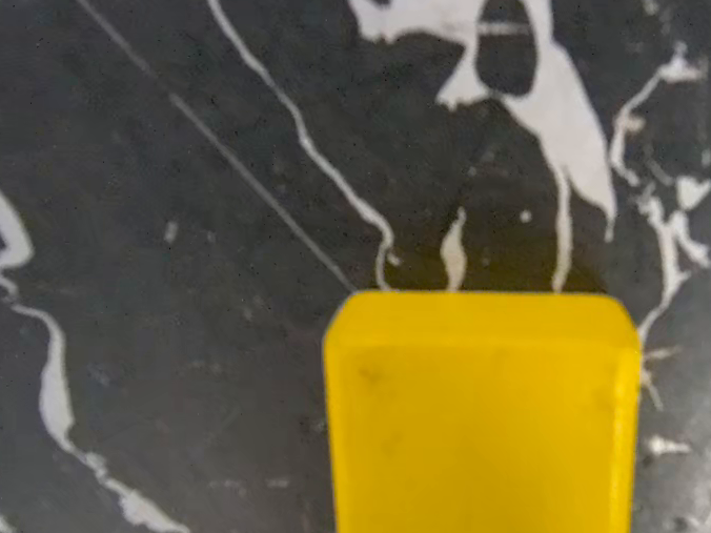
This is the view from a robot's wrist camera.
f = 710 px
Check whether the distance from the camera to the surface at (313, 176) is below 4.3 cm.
no
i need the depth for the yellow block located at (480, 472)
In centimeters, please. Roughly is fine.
6 cm
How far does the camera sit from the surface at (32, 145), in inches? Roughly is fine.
3 in
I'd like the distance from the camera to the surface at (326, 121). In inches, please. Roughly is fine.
3 in
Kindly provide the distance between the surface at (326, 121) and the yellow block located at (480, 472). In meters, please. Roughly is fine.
0.04 m
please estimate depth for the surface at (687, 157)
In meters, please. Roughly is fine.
0.07 m
